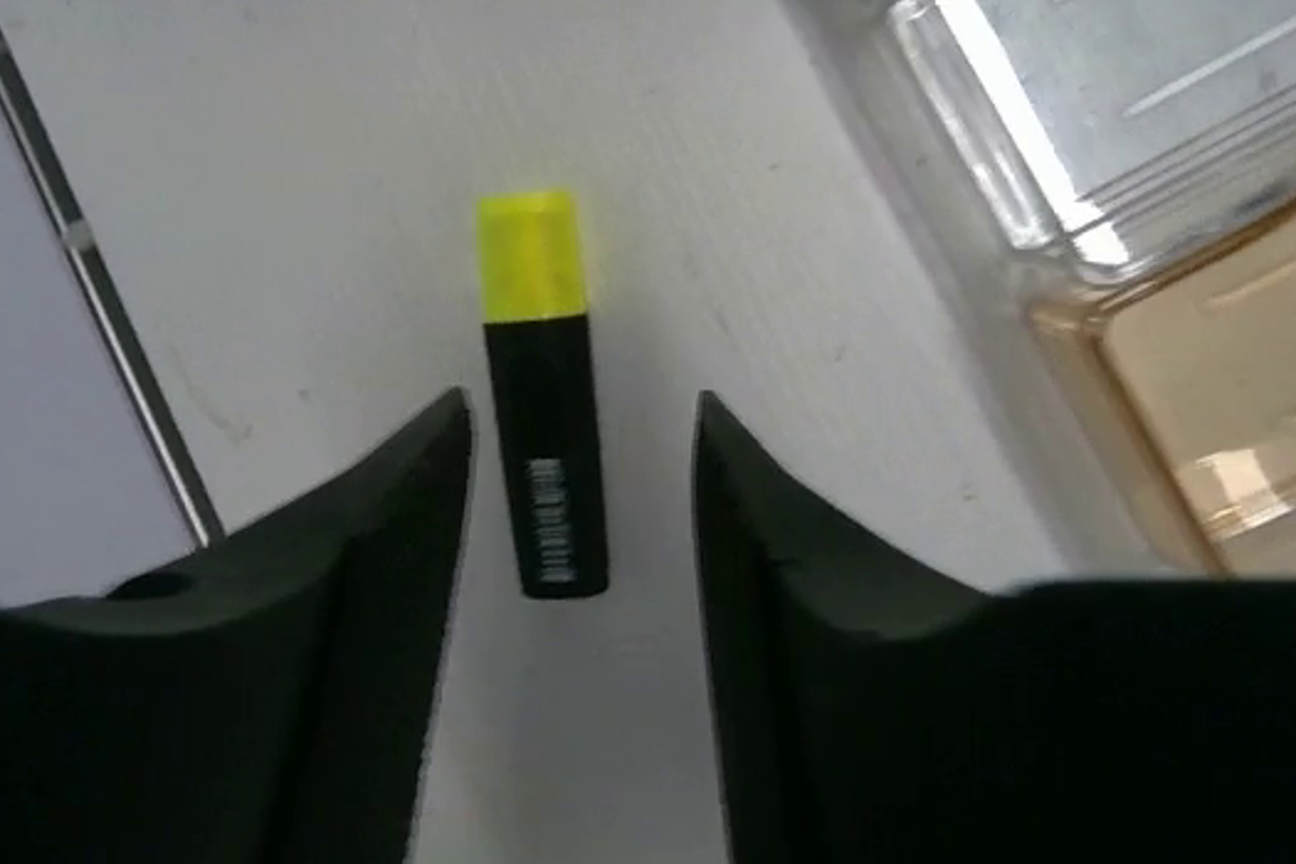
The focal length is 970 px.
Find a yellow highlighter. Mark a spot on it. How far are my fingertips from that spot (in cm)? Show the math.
Where the fingertips would meet: pixel (579, 414), depth ~ 14.9 cm
Yellow highlighter: pixel (541, 415), depth ~ 24.8 cm
Forward = object depth - fingertip depth = 24.8 - 14.9 = 9.9 cm
Right of the fingertips ~ -1.4 cm
Down from the fingertips ~ 1.1 cm
Straight-line distance = sqrt(forward**2 + right**2 + down**2) = sqrt(9.9**2 + (-1.4)**2 + 1.1**2) = 10.1 cm
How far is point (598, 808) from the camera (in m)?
0.264
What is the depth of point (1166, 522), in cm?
23.0
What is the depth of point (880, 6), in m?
0.237
